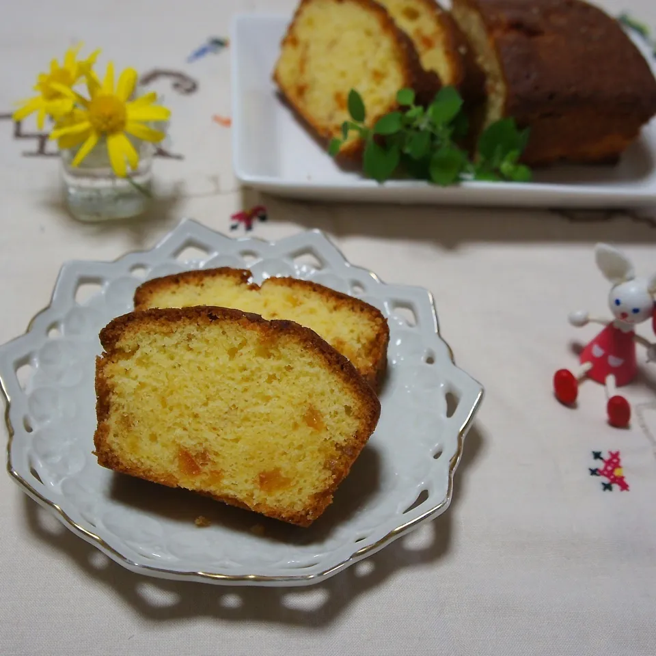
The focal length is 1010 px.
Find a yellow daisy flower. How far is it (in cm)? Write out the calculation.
Position in the image: (113, 121)
Endpoints: (66, 147), (155, 93)
Size in the image = √((155 - 66)² + (147 - 93)²) = 104 px
Real size ≈ 4.0 cm
Distance = focal length × real size / size in the image = 1010 × 4.0 / 104 = 38.8 cm
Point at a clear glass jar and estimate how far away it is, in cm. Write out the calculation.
Position in the image: (106, 185)
Endpoints: (64, 188), (151, 181)
Size in the image = √((151 - 64)² + (188 - 181)²) = 87 px
Real size ≈ 3.5 cm
Distance = focal length × real size / size in the image = 1010 × 3.5 / 87 = 40.6 cm
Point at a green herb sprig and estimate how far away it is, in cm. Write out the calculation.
Position in the image: (434, 141)
Endpoints: (342, 129), (520, 155)
Size in the image = √((520 - 342)² + (155 - 129)²) = 180 px
Real size ≈ 7.3 cm
Distance = focal length × real size / size in the image = 1010 × 7.3 / 180 = 41.0 cm
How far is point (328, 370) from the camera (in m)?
0.310
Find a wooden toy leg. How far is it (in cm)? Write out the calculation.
Position in the image: (616, 405)
Endpoints: (608, 376), (622, 428)
Size in the image = √((622 - 608)² + (428 - 376)²) = 54 px
Real size ≈ 1.9 cm
Distance = focal length × real size / size in the image = 1010 × 1.9 / 54 = 35.5 cm
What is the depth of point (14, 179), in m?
0.422
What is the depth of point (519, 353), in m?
0.380
